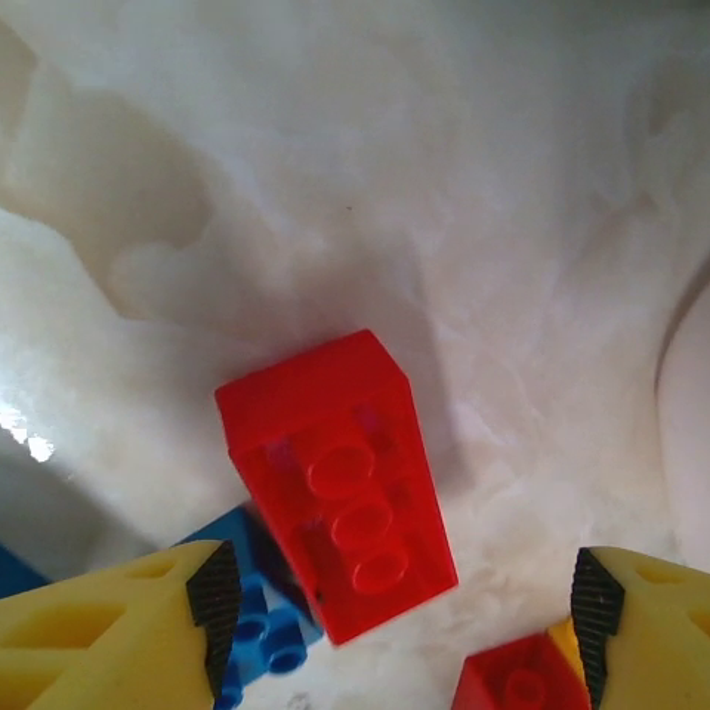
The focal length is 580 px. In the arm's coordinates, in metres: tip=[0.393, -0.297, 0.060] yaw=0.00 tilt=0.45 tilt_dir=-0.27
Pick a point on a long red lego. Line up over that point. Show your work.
Long red lego: pixel (337, 479)
Where the gripper would land: (360, 489)
Offset right in the image ≈ -0.004 m
Offset up in the image ≈ 0.004 m
Image right, in the arm's axes = (cos(yaw), sin(yaw)) = (cos(0.00), sin(0.00)) = (1.000, 0.000)
Image up, in the arm's axes = (-sin(yaw), cos(yaw)) = (0.000, 1.000)
Move = offset right × image right + offset up × image up = -0.004 × (1.000, 0.000) + 0.004 × (0.000, 1.000) = (-0.004, 0.004) m
Goal = tip + move = (0.393, -0.297) + (-0.004, 0.004) = (0.389, -0.293) m
Distance to move = √((-0.004)² + 0.004²) = 0.006 m
Already lined up (within 0.02 m)? 0.006 < 0.02, so yes
